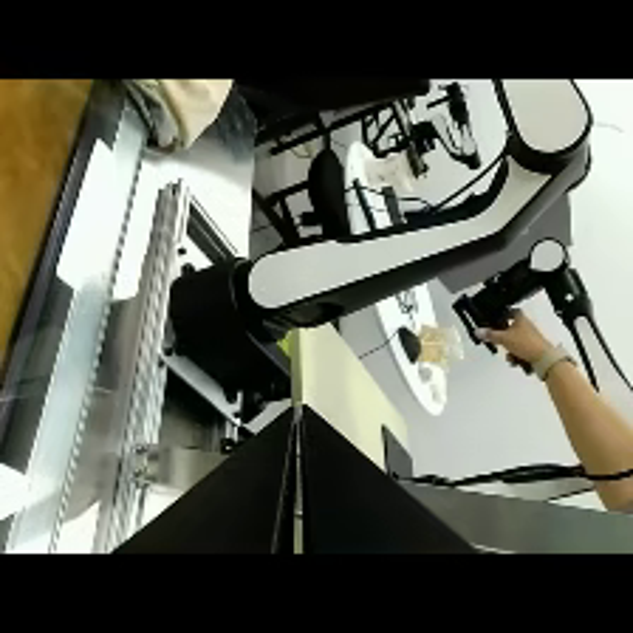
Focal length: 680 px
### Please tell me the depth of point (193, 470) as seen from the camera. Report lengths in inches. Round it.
21 in

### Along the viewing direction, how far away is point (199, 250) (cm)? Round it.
79 cm

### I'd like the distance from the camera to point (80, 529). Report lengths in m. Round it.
0.49 m

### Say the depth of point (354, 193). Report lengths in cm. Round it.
158 cm

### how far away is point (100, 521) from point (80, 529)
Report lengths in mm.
23 mm

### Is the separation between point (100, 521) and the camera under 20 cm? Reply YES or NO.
NO

